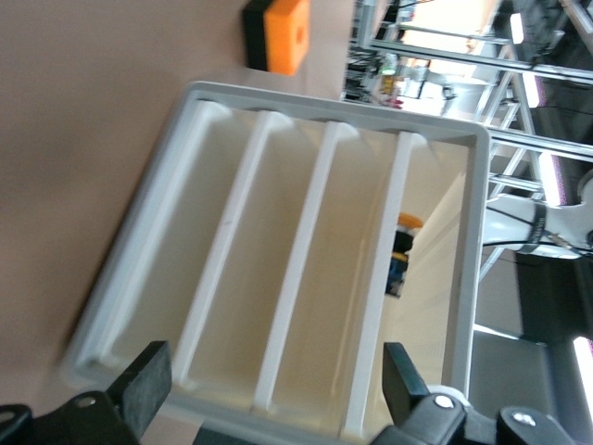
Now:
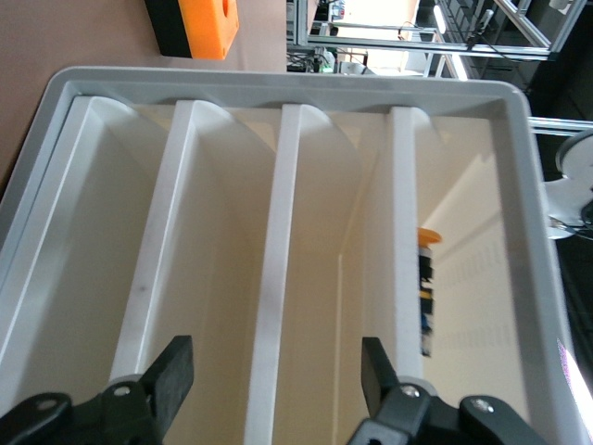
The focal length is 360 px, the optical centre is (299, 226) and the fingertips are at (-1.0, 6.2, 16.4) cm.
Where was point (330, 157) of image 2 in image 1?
[357, 159]
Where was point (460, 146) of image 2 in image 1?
[451, 162]
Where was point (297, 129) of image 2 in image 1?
[334, 140]
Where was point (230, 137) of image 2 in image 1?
[290, 137]
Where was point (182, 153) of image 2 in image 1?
[257, 148]
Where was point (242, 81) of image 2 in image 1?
[304, 103]
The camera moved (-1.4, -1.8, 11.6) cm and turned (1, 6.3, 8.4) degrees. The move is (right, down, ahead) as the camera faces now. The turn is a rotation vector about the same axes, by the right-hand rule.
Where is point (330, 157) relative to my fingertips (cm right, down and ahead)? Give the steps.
Match in image 1: (357, 159)
Lens distortion: small
Without the rotation = (357, 159) rotated by (-1, -6.3, -8.4) degrees = (307, 161)
Disparity in x = 307 - 330 = -23 px
Pixels from centre = 307 - 299 = 8 px
Depth = (focal length * move right - pixels from centre * move ahead) / disparity = (360 * (-1.4) - 8 * 11.6) / (-23) = (-504 - 92.8) / (-23) = -596.8 / (-23) = 25.9 cm
Right of the camera = (x - centre x) * depth / focal length = (330 - 299) * 25.9 / 360 = 2.2 cm
Down from the camera = (y - centre y) * depth / focal length = (157 - 226) * 25.9 / 360 = -5.0 cm
Offset = (right, down, depth) - fingertips = (2.2, -5.0, 25.9) - (-1.0, 6.2, 16.4) = (3.2, -11.2, 9.5) cm
Would closing now pinch that exact spot? no
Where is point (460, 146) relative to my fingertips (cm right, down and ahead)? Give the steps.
Match in image 1: (451, 162)
Lens distortion: small
Without the rotation = (451, 162) rotated by (-1, -6.3, -8.4) degrees = (396, 153)
Disparity in x = 396 - 460 = -64 px
Pixels from centre = 396 - 299 = 97 px
Depth = (focal length * move right - pixels from centre * move ahead) / disparity = (360 * (-1.4) - 97 * 11.6) / (-64) = (-504 - 1125.2) / (-64) = -1629.2 / (-64) = 25.5 cm
Right of the camera = (x - centre x) * depth / focal length = (460 - 299) * 25.5 / 360 = 11.4 cm
Down from the camera = (y - centre y) * depth / focal length = (146 - 226) * 25.5 / 360 = -5.7 cm
Offset = (right, down, depth) - fingertips = (11.4, -5.7, 25.5) - (-1.0, 6.2, 16.4) = (12.4, -11.9, 9.1) cm
Would closing now pinch that exact spot? no
